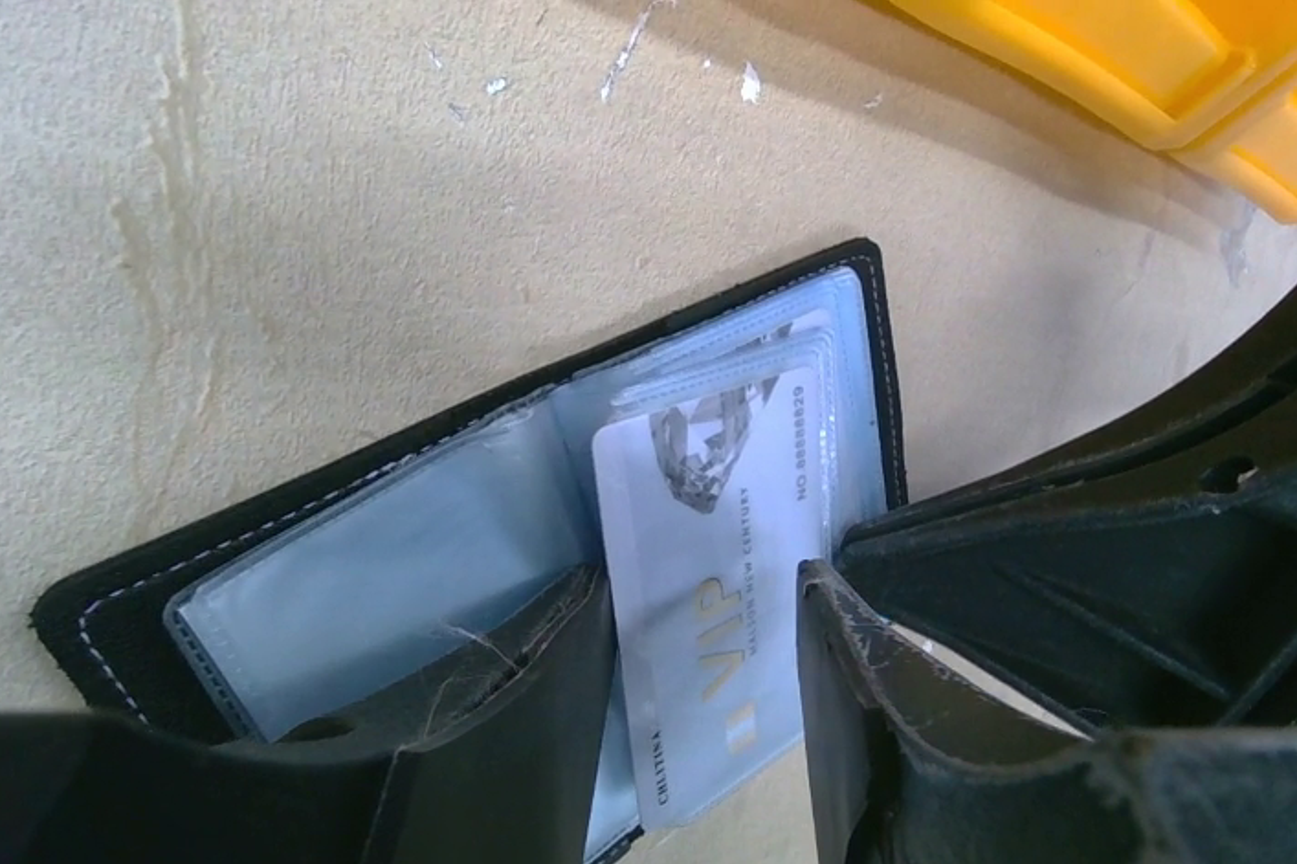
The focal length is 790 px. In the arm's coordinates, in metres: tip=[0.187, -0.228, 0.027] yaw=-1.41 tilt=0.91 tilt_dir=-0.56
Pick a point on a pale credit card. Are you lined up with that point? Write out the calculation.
Pale credit card: at (707, 465)
Where the gripper would land, going straight down: (691, 574)
Error right in the picture ≈ 0.003 m
Error up in the picture ≈ 0.022 m
Picture right, in the arm's axes = (cos(yaw), sin(yaw)) = (cos(-1.41), sin(-1.41)) = (0.160, -0.987)
Picture up, in the arm's axes = (-sin(yaw), cos(yaw)) = (0.987, 0.160)
Move = error right · picture right + error up · picture up = 0.003 · (0.160, -0.987) + 0.022 · (0.987, 0.160) = (0.022, 0.001) m
Target = tip + move = (0.187, -0.228) + (0.022, 0.001) = (0.209, -0.227) m
Distance to move = √(0.022² + 0.001²) = 0.022 m
Lined up (within 0.02 m)? 0.022 ≥ 0.02, so no
